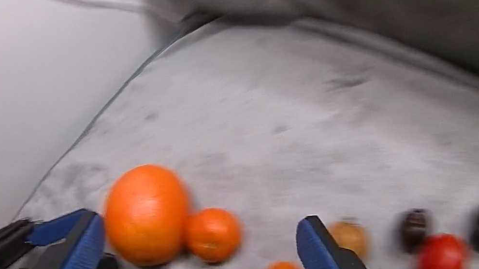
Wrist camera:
Pick the larger one by real-world size: the smaller orange seen at x=213, y=232 or the big orange seen at x=146, y=205.
The big orange.
The camera is staying still. Which way should the big orange seen at x=146, y=205 move so it's centred from side to side in the photo?
Right.
